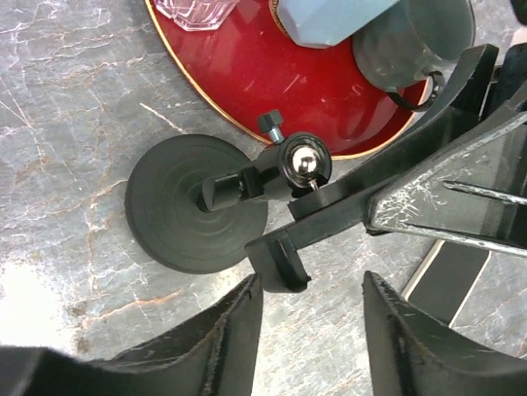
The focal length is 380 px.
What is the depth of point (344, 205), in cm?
15.3
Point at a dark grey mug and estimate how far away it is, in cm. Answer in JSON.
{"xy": [431, 31], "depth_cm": 38.1}
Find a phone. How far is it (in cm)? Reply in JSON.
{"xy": [443, 281], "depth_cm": 43.4}
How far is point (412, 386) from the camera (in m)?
0.077
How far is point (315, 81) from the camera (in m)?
0.369
